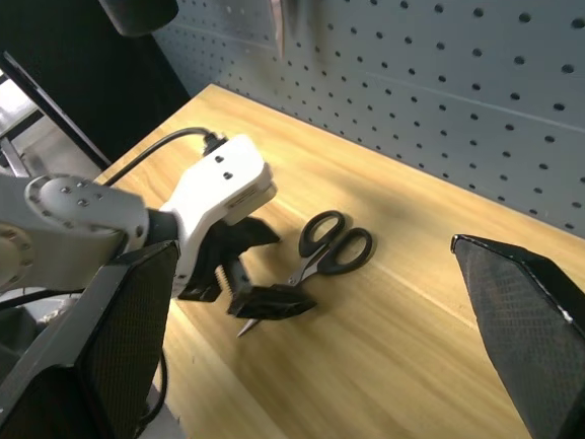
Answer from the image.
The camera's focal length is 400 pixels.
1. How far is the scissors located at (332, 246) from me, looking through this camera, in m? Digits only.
0.342
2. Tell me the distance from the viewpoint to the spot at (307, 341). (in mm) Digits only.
303
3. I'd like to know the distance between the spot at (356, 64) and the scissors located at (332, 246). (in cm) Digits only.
15.0
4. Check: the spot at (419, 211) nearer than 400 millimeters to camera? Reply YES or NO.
YES
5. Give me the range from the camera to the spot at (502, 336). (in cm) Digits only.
8.4
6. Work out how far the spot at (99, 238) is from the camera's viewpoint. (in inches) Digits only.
8.4
